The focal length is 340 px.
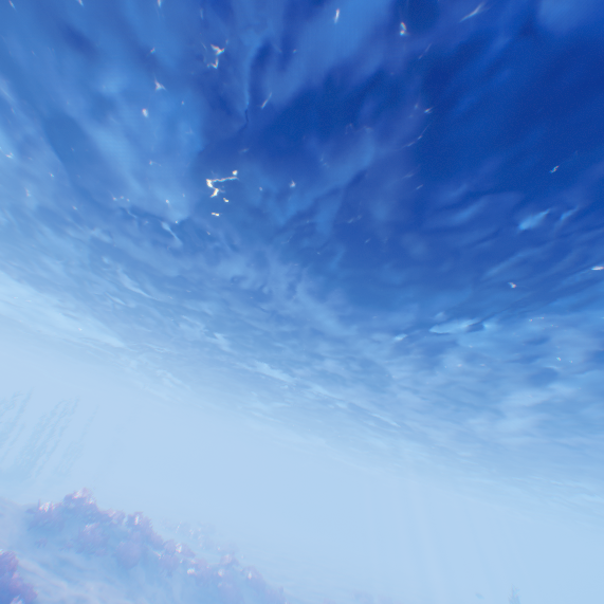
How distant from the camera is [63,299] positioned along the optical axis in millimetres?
22554

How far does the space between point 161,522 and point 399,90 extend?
38982mm

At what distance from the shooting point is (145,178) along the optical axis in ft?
32.4

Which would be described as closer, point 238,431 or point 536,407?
point 536,407

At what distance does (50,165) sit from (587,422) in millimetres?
24983

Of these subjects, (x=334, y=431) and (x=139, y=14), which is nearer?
(x=139, y=14)

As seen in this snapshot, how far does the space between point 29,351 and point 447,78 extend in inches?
2424

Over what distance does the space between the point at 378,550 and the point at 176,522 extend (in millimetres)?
56111

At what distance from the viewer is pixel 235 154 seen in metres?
8.27

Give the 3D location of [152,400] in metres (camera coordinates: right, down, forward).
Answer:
(-26.49, 17.36, 60.24)

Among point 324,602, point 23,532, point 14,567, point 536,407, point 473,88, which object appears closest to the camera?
point 473,88

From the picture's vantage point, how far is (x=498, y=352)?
43.4 feet

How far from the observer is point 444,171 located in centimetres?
719

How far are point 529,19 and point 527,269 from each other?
234 inches

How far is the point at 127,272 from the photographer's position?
52.5 feet

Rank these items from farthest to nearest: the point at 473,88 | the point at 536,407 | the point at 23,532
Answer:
the point at 536,407 > the point at 23,532 > the point at 473,88

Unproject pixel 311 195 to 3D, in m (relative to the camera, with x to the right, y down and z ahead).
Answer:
(0.24, -2.79, 8.75)

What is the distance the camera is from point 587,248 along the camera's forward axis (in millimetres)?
7914

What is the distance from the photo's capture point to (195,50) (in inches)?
250

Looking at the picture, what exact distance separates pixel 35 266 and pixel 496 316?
22.5 m

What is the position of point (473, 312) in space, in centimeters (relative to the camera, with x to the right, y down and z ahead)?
(572, 34, 1135)

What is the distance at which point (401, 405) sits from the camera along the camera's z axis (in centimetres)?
2269

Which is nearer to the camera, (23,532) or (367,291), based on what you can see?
(367,291)
